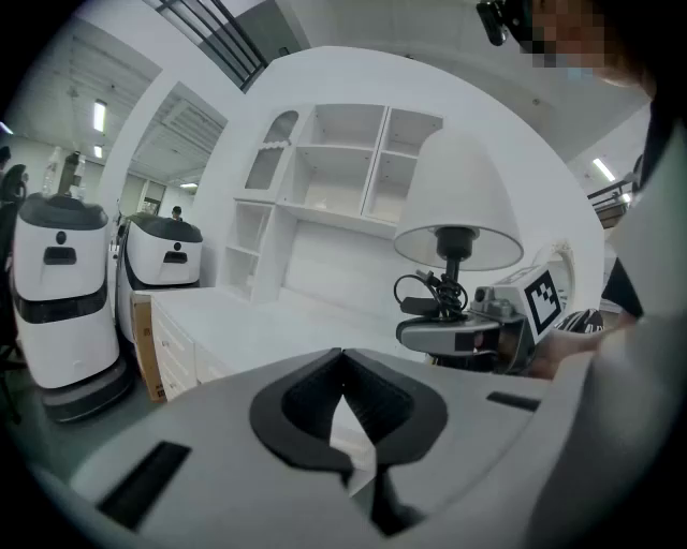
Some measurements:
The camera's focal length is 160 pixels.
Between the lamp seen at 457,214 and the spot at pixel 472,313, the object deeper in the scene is the spot at pixel 472,313.
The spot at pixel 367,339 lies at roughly 72.6 centimetres from the camera.
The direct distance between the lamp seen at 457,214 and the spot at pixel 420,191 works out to 5.6 centimetres.
